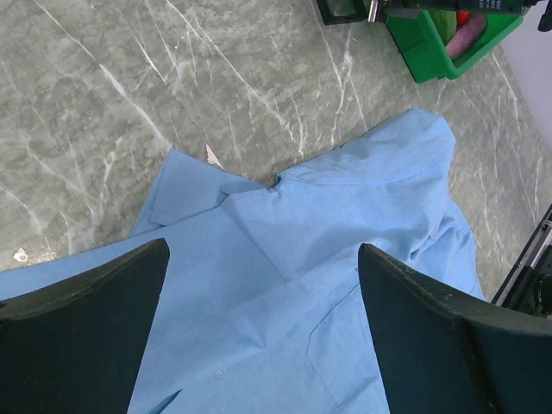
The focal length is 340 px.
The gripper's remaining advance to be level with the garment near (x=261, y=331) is 25 millimeters.
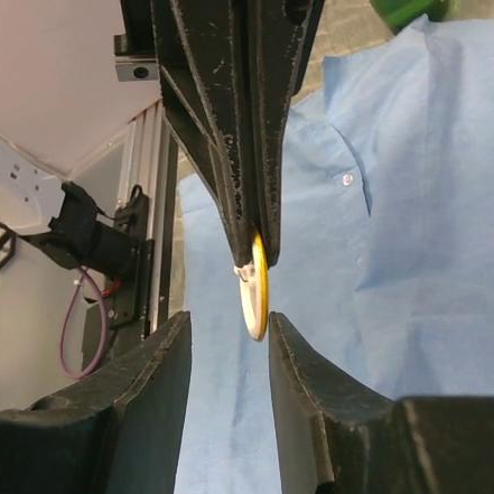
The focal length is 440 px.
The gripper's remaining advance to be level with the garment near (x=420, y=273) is 127 millimeters.
